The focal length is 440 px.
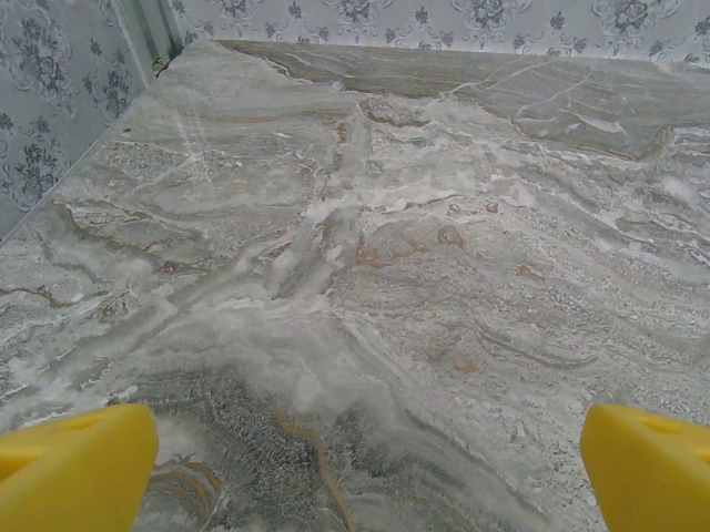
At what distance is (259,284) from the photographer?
210 mm

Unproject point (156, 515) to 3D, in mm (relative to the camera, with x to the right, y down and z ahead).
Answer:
(-69, 85, 146)

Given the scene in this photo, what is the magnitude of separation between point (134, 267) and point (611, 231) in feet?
0.811

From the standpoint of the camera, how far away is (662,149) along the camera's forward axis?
273 mm

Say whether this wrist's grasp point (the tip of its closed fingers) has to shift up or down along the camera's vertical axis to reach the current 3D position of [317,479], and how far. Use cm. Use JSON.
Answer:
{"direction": "down", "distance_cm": 4.0}

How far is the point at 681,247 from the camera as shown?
0.219 metres

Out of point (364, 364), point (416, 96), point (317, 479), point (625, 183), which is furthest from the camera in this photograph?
point (416, 96)

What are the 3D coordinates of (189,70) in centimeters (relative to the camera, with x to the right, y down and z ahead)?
(-14.1, -16.2, 35.5)

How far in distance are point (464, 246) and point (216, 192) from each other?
5.70 inches

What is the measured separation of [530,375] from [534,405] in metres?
0.013

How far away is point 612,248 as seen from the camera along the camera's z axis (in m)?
0.219

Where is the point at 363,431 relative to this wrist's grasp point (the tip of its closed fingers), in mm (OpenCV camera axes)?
(0, 27, 70)

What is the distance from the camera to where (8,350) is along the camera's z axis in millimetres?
189

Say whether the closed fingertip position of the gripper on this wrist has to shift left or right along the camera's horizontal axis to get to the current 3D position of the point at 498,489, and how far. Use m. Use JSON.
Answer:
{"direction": "right", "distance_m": 0.046}

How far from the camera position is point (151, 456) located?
94 mm

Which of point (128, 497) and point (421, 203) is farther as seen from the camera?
point (421, 203)

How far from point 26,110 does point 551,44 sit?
16.60 inches

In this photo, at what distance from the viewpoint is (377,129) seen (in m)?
0.293

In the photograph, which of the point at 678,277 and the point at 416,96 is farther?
the point at 416,96

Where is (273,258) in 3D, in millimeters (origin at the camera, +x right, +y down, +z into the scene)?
(-44, -4, 220)

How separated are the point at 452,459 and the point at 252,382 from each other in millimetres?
83

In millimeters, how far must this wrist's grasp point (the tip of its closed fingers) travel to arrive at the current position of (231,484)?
86

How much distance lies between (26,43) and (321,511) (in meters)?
0.365

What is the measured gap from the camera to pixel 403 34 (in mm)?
390

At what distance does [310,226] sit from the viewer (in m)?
0.234

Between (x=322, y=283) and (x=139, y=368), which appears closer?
(x=139, y=368)

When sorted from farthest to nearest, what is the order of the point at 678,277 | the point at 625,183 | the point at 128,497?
the point at 625,183 > the point at 678,277 > the point at 128,497
